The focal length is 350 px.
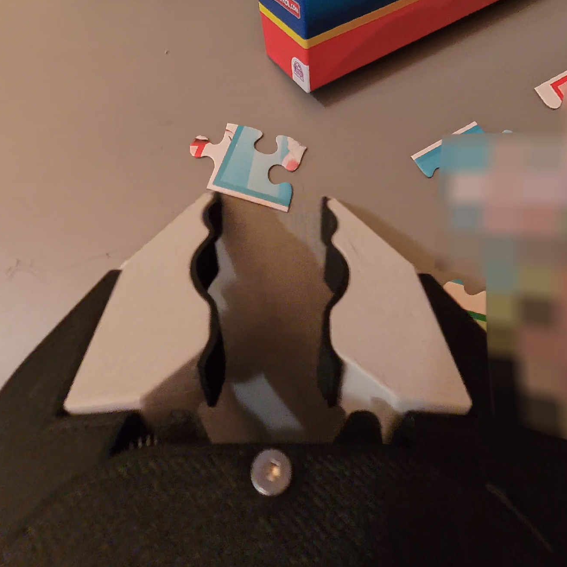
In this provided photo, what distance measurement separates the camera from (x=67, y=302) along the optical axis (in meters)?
0.142

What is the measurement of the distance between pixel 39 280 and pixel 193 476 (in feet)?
0.418

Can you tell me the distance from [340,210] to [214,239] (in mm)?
46

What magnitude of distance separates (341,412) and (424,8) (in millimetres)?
170

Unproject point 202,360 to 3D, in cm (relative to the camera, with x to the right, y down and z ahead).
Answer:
(-1.6, 1.5, 7.3)

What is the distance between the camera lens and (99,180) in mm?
147

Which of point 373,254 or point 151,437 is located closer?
point 151,437

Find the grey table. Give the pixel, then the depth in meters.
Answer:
(20, 89), 0.147 meters

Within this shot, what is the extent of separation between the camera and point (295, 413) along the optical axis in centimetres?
14.5

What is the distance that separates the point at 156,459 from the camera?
55 mm

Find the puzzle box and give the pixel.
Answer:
(379, 8)

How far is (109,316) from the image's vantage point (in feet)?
0.266

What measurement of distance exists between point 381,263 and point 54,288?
0.423ft

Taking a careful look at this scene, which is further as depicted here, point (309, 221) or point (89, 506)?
point (309, 221)

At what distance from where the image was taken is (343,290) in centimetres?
9.9

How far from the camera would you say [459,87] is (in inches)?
6.34

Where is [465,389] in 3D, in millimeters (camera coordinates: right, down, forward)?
(34, 19, 70)

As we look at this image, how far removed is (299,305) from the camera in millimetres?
149
